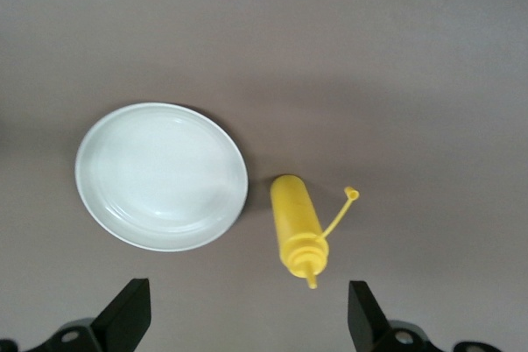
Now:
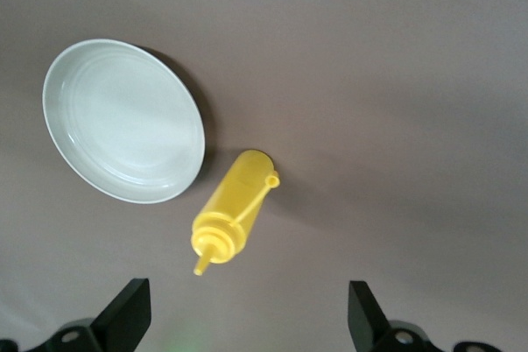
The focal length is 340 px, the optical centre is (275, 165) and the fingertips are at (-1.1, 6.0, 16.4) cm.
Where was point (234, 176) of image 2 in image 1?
[286, 200]
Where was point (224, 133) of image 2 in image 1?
[257, 165]
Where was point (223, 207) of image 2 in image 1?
[304, 228]
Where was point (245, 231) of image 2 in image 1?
[328, 243]
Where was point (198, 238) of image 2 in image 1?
[294, 260]
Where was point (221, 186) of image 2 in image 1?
[279, 212]
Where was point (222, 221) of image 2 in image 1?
[309, 239]
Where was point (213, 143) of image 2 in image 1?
[250, 176]
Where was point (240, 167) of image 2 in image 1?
[285, 192]
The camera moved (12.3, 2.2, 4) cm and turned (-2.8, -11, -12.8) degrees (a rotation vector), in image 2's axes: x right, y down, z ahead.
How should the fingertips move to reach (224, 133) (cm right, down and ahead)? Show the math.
In image 1: (257, 165)
Lens distortion: small
Corrected for the turn = (257, 165) rotated by (2.8, 11, 12.8) degrees = (324, 152)
Disparity in x = 324 − 224 = 100 px
Pixels from centre = 324 − 275 = 49 px
Depth = (focal length × move right − pixels from centre × move ahead) / disparity = (340 × 12.3 − 49 × 4) / 100 = (4182 − 196) / 100 = 3986 / 100 = 39.9 cm
Right of the camera = (x − centre x) × depth / focal length = (224 − 275) × 39.9 / 340 = -6.0 cm
Down from the camera = (y − centre y) × depth / focal length = (133 − 165) × 39.9 / 340 = -3.8 cm
From the fingertips = (right, down, depth) − fingertips = (-6.0, -3.8, 39.9) − (-1.1, 6.0, 16.4) = (-4.9, -9.8, 23.5) cm
Between the fingers? no
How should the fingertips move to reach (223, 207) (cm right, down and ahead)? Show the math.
In image 1: (304, 228)
Lens distortion: small
Corrected for the turn = (304, 228) rotated by (2.8, 11, 12.8) degrees = (357, 225)
Disparity in x = 357 − 223 = 134 px
Pixels from centre = 357 − 275 = 82 px
Depth = (focal length × move right − pixels from centre × move ahead) / disparity = (340 × 12.3 − 82 × 4) / 134 = (4182 − 328) / 134 = 3854 / 134 = 28.8 cm
Right of the camera = (x − centre x) × depth / focal length = (223 − 275) × 28.8 / 340 = -4.4 cm
Down from the camera = (y − centre y) × depth / focal length = (207 − 165) × 28.8 / 340 = 3.6 cm
From the fingertips = (right, down, depth) − fingertips = (-4.4, 3.6, 28.8) − (-1.1, 6.0, 16.4) = (-3.3, -2.4, 12.4) cm
Between the fingers? no
